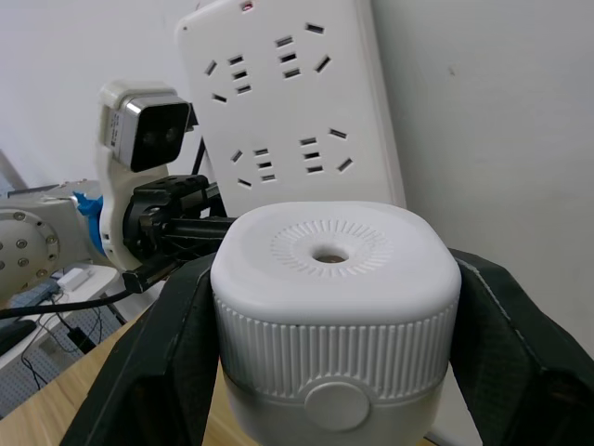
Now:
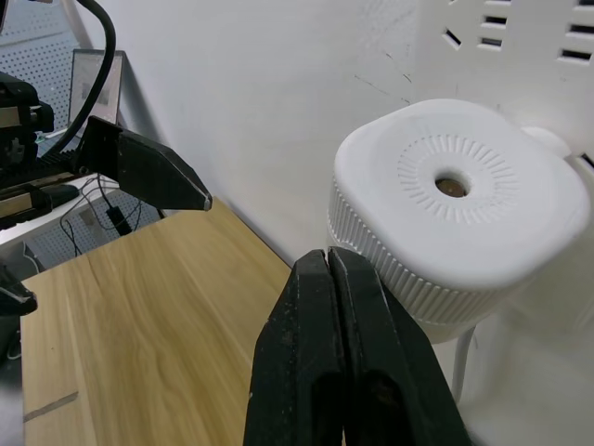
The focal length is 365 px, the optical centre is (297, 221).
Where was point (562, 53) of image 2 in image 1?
[308, 170]
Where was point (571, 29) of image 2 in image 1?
[305, 157]
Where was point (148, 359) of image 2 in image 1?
out of view
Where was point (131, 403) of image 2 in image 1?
out of view
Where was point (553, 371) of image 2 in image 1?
hidden
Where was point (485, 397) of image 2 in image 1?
hidden
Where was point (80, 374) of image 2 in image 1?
out of view
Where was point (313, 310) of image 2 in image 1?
on the gripper
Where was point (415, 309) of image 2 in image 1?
on the gripper
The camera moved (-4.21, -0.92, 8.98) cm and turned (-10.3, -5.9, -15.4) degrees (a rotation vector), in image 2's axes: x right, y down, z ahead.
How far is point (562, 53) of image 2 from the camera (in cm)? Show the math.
In image 1: (308, 170)
Lens distortion: small
Corrected for the turn = (308, 170) rotated by (10.3, 5.9, 15.4) degrees = (370, 111)
Parallax in x = 370 - 562 = -192 px
Pixels from centre = 370 - 297 = 73 px
Depth = (focal length · move right - pixels from centre · move ahead) / parallax = (365 · (-4.21) - 73 · 8.98) / (-192) = (-1536.65 - 655.54) / (-192) = -2192.19 / (-192) = 11.4 cm
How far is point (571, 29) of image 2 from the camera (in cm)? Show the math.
In image 1: (305, 157)
Lens distortion: small
Corrected for the turn = (305, 157) rotated by (10.3, 5.9, 15.4) degrees = (371, 96)
Parallax in x = 371 - 571 = -200 px
Pixels from centre = 371 - 297 = 74 px
Depth = (focal length · move right - pixels from centre · move ahead) / parallax = (365 · (-4.21) - 74 · 8.98) / (-200) = (-1536.65 - 664.52) / (-200) = -2201.17 / (-200) = 11.0 cm
